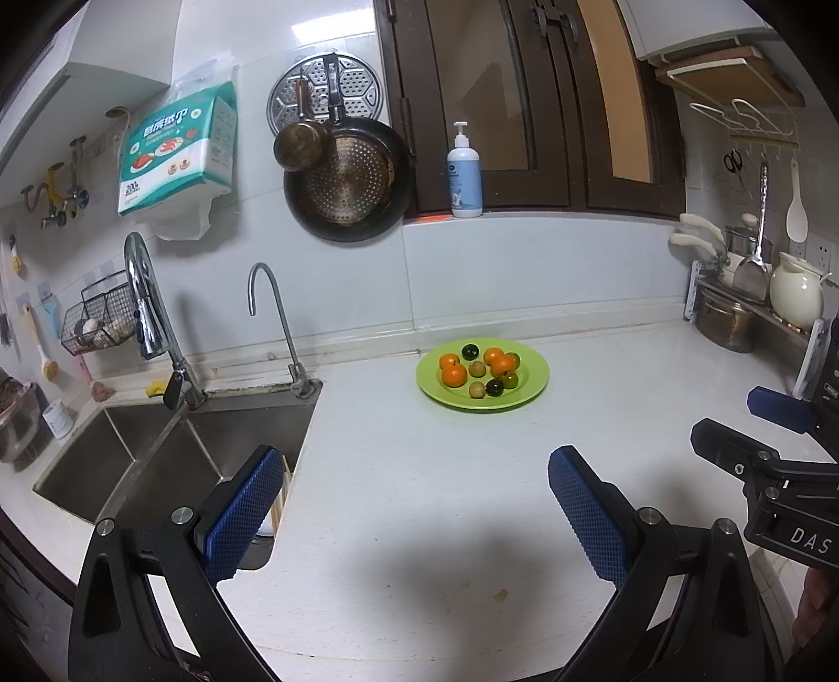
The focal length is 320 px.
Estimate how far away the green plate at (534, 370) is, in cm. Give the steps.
Real size: about 21.4 cm
Edge pixels: (416, 374), (548, 374)
Apparent size = 548 - 416 = 132 px
Distance from the camera = focal length * real size / apparent size = 320 * 21.4 / 132 = 51.9 cm
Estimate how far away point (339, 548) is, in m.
0.276
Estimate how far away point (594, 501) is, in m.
0.073
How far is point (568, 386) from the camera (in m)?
0.471
